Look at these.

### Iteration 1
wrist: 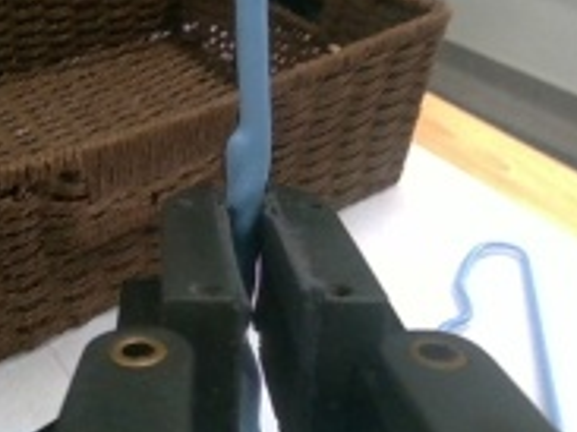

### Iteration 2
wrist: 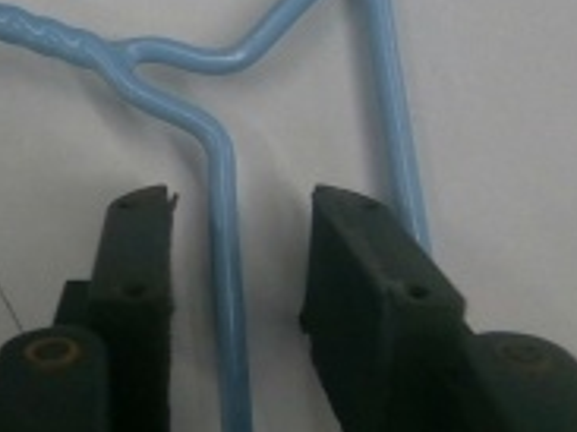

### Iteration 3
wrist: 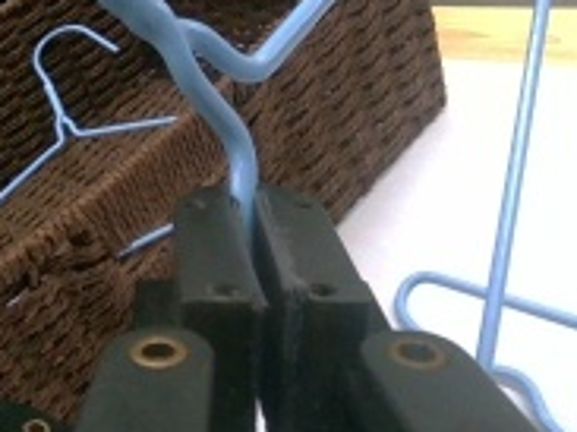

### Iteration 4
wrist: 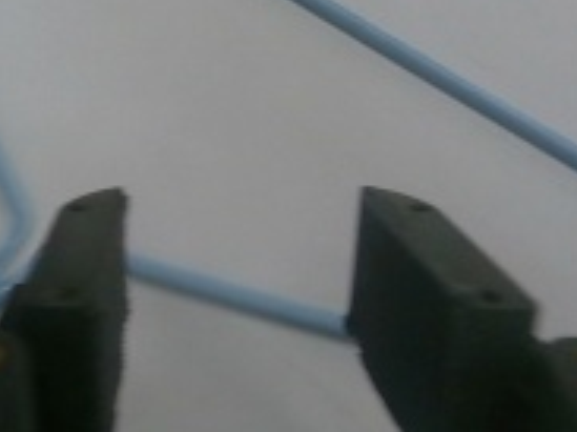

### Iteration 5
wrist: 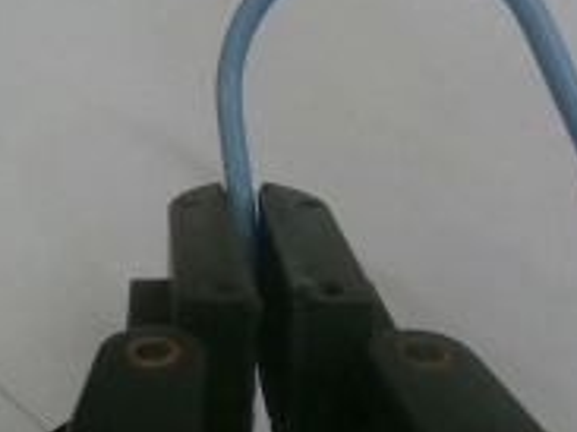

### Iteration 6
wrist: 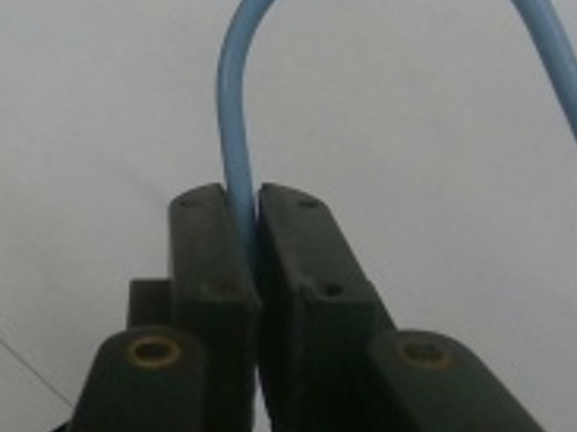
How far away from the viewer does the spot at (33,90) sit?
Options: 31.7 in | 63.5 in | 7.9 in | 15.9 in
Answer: 7.9 in
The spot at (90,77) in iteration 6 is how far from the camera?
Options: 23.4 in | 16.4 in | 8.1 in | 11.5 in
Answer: 8.1 in
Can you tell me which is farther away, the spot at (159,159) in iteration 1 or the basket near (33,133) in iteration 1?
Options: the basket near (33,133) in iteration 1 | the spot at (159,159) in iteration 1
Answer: the basket near (33,133) in iteration 1
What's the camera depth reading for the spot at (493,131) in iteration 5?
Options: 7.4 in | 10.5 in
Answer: 7.4 in
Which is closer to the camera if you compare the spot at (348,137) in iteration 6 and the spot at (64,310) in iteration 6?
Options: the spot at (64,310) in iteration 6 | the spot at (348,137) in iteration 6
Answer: the spot at (64,310) in iteration 6
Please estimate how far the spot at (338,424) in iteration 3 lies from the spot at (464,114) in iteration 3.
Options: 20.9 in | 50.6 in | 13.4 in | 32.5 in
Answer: 13.4 in
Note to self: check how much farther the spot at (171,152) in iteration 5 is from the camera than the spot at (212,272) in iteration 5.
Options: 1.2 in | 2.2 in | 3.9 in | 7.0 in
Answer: 3.9 in
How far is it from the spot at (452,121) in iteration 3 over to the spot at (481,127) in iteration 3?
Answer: 0.7 in
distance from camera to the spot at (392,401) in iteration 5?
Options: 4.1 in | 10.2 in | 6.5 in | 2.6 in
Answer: 2.6 in
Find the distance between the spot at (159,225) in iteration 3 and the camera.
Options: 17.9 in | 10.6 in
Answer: 10.6 in
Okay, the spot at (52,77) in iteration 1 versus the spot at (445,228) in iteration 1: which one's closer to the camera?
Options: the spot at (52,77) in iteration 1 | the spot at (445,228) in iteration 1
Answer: the spot at (445,228) in iteration 1
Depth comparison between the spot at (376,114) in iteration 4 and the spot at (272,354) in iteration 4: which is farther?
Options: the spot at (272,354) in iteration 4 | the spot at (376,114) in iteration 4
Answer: the spot at (376,114) in iteration 4
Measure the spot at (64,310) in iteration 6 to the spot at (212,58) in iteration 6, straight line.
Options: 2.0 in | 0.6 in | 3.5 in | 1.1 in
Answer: 3.5 in
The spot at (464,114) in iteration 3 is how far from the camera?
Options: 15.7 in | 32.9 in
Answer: 15.7 in
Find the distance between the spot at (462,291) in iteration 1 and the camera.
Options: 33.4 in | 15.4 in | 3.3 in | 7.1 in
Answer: 15.4 in
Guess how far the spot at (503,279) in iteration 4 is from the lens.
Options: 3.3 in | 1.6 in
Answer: 3.3 in
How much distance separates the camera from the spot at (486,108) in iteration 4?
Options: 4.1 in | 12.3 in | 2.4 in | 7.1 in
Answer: 7.1 in
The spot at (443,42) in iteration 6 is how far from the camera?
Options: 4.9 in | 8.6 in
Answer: 8.6 in
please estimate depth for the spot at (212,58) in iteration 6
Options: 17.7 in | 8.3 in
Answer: 8.3 in
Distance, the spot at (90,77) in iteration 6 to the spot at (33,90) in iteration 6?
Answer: 0.7 in
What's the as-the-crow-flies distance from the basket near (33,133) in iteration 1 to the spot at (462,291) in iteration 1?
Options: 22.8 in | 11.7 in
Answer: 11.7 in
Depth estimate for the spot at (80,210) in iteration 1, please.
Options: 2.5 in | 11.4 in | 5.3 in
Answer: 11.4 in
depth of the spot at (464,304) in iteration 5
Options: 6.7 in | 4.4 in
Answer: 6.7 in
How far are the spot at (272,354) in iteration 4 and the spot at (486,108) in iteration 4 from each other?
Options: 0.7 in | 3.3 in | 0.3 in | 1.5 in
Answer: 3.3 in
